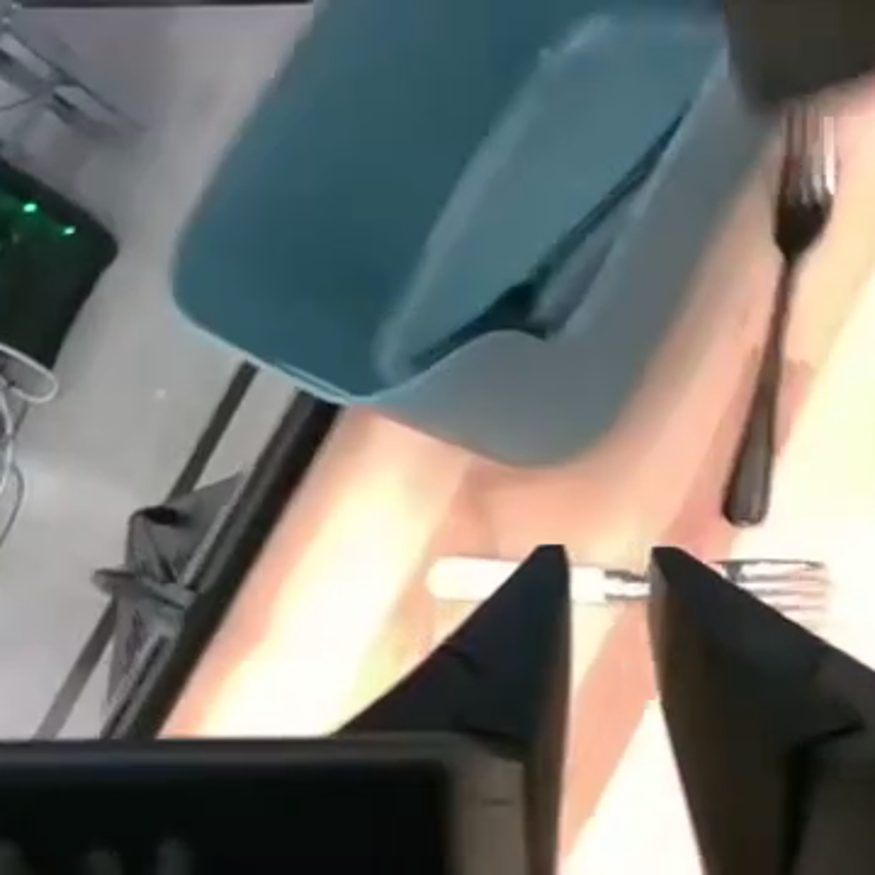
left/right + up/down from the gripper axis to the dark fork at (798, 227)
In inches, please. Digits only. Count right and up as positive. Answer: (+3.9, +1.1)
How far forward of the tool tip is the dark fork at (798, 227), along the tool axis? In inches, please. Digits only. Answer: 9.6
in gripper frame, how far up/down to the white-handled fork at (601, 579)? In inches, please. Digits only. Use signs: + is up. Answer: -4.1
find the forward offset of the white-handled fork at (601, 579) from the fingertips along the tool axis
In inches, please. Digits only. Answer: 7.2
